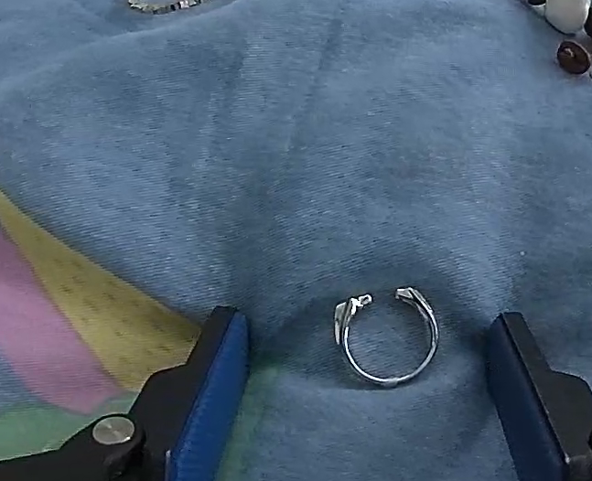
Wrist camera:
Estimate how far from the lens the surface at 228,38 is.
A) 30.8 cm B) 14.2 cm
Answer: B
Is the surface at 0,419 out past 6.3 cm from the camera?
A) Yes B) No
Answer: A
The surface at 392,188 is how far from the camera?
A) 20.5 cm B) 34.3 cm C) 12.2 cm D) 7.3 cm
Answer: C
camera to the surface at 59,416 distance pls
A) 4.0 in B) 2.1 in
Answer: A
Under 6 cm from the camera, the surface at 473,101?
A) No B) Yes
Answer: A
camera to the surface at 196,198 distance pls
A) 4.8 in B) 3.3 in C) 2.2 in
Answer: A
